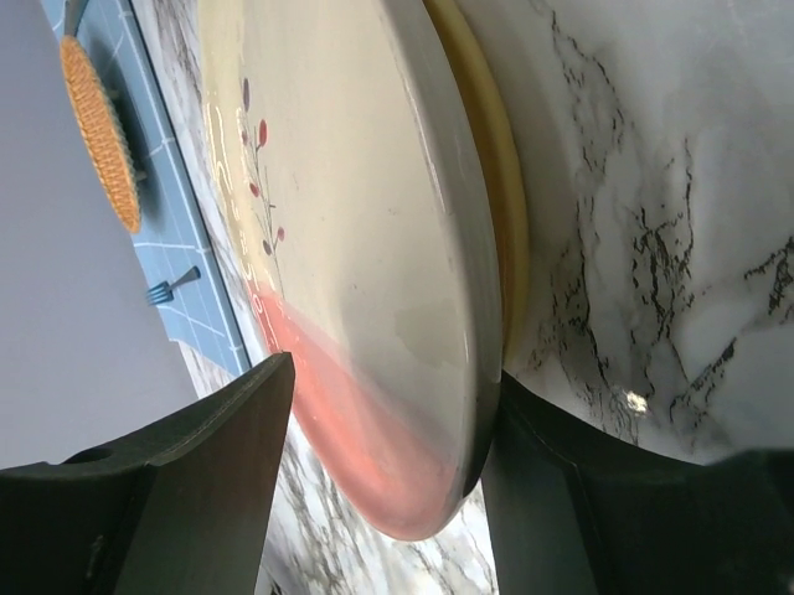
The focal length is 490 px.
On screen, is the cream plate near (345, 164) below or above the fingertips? above
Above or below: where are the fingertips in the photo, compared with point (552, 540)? above
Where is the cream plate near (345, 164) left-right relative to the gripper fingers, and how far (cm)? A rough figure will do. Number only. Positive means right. -1
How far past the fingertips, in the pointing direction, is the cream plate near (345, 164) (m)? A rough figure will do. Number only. 0.05
